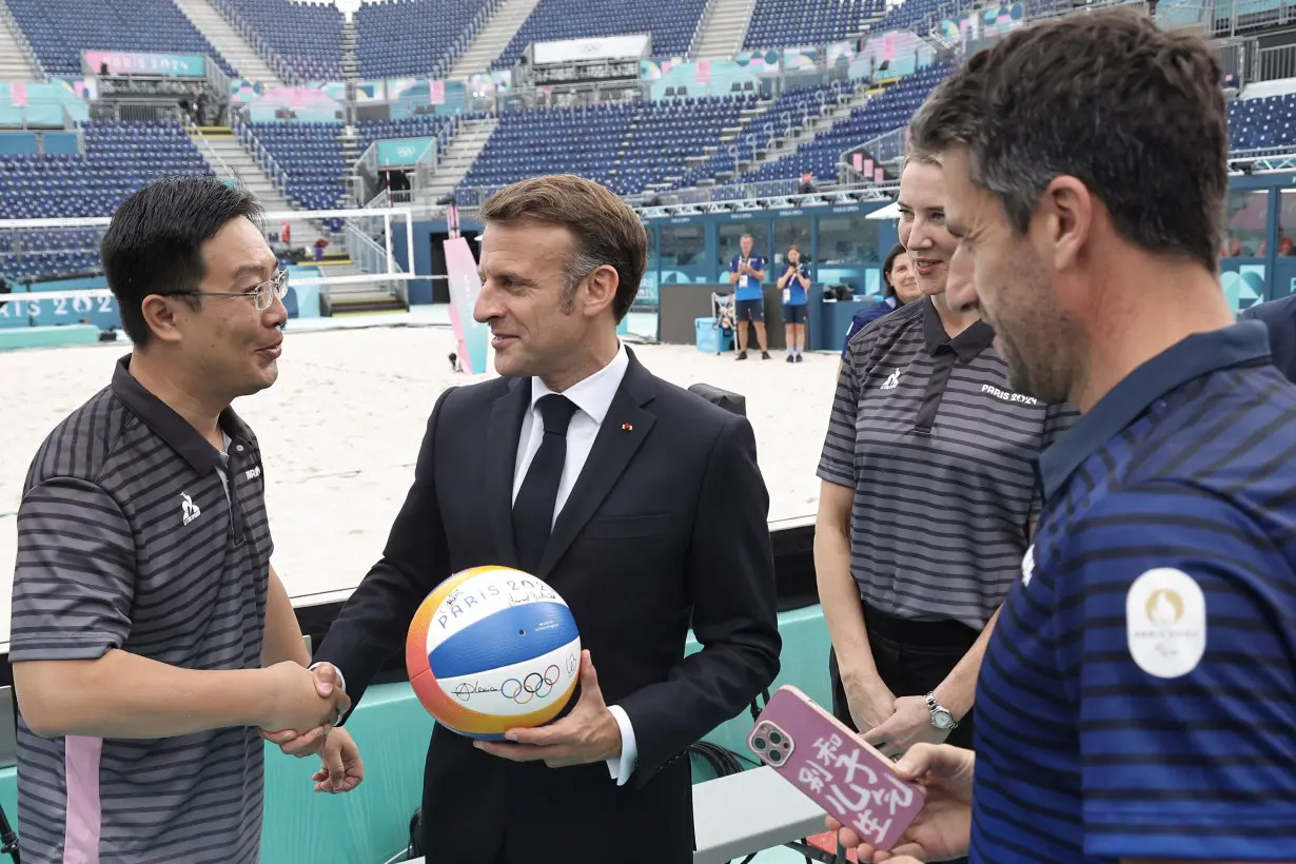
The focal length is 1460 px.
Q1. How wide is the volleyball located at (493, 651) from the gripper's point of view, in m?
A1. Maybe 0.185 m.

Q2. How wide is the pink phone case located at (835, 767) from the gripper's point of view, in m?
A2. Maybe 0.072 m.

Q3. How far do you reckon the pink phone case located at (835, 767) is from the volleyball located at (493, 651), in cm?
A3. Looks like 38.1 cm.

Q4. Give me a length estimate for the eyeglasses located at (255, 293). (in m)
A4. Looks like 0.142 m.

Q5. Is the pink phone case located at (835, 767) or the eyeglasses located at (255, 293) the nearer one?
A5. The pink phone case, by the look of it.

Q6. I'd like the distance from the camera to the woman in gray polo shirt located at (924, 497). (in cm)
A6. Approximately 192.2 cm.

